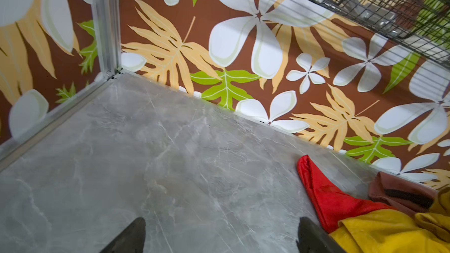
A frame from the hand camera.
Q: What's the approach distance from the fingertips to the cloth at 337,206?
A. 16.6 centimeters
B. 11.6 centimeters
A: A
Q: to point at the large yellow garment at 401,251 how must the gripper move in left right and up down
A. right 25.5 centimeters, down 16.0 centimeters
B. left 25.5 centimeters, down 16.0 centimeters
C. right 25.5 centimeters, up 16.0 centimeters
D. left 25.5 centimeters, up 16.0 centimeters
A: A
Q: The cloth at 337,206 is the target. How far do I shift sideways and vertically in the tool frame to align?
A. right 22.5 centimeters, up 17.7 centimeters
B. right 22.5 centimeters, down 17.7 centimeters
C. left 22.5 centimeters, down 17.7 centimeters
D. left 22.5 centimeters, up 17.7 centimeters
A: B
